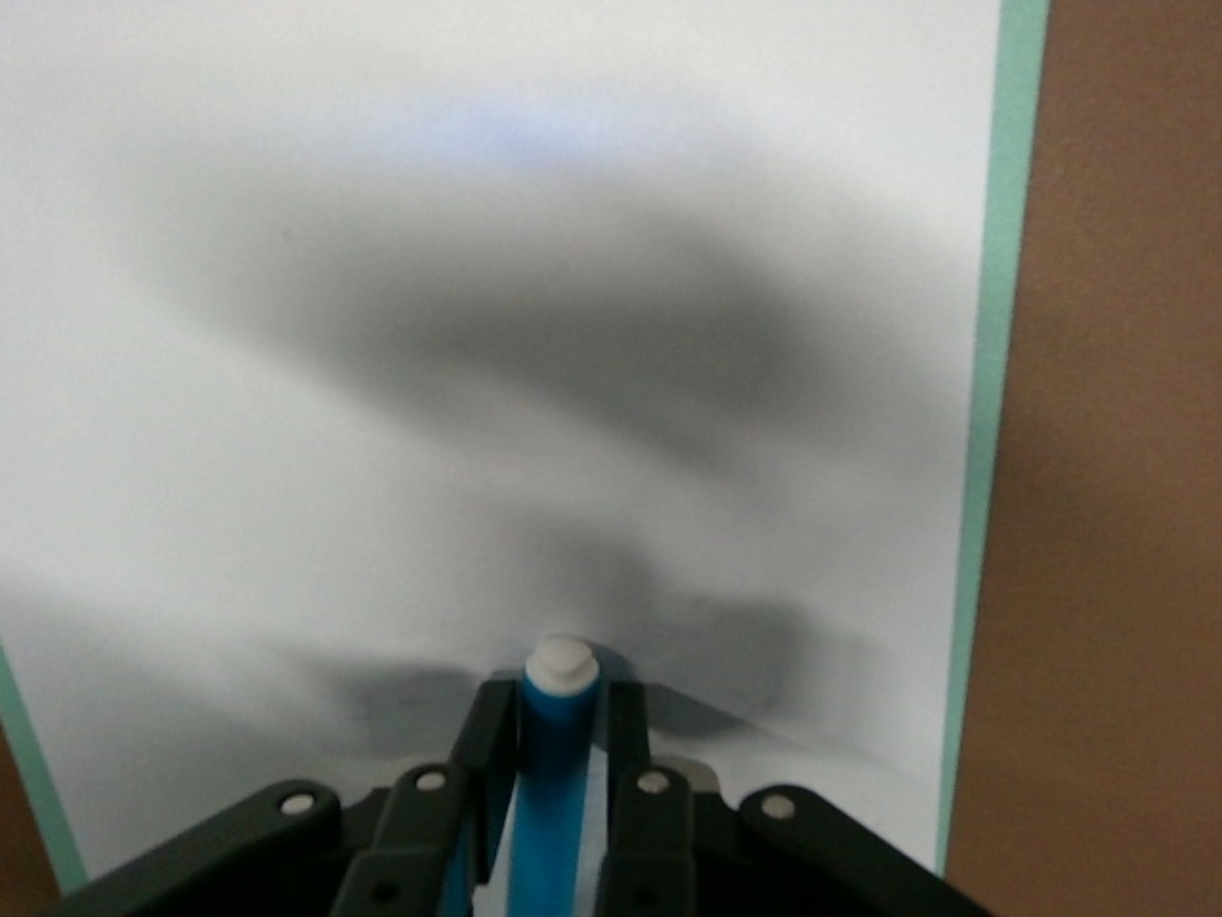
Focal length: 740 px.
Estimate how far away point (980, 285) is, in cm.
13.3
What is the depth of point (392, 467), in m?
0.149
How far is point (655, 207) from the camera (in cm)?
13.2
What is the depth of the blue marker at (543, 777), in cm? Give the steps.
Actual span ≈ 1.4 cm
Edges: (518, 776), (586, 780)
Apparent span = √((586 - 518)² + (780 - 776)²) = 68 px
Distance = focal length · actual span / apparent span = 740 · 1.4 / 68 = 15.2 cm
